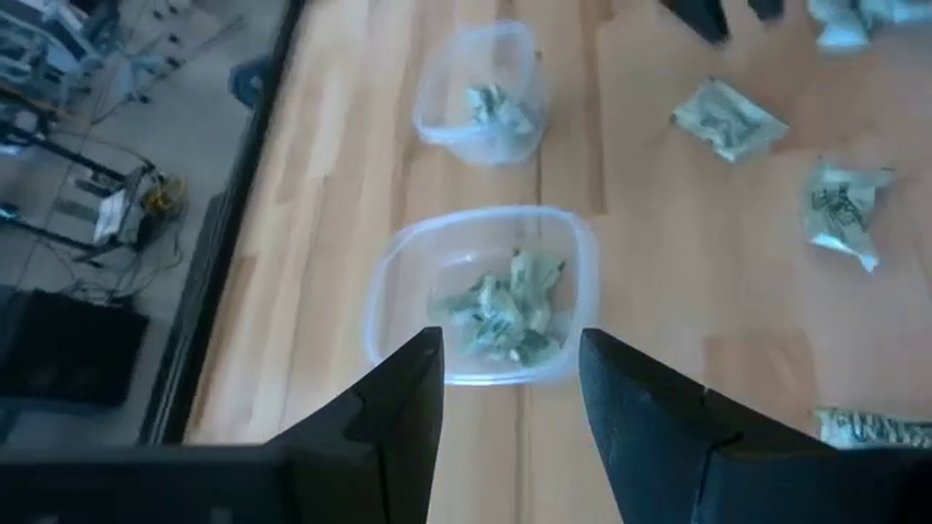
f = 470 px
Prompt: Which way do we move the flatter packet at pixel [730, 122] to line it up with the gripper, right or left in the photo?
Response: left

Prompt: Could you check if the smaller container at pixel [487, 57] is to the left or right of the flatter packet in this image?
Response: left

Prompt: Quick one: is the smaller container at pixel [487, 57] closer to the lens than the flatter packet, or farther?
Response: farther

